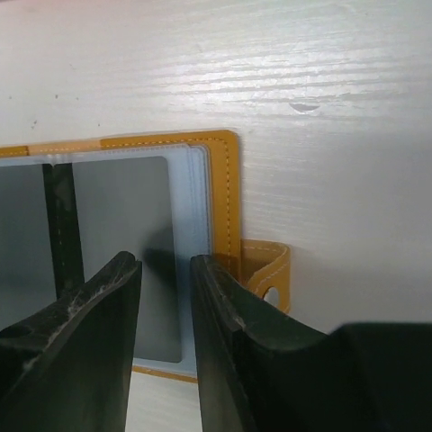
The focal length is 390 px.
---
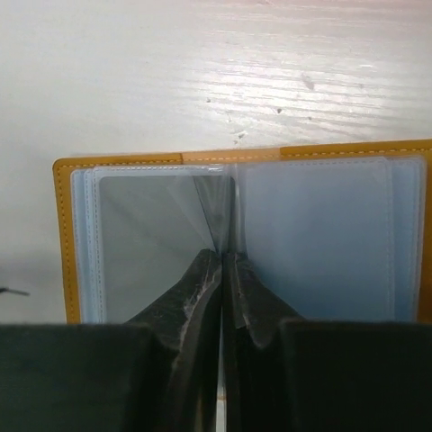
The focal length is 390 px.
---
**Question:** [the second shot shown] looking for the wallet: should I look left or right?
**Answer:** Right

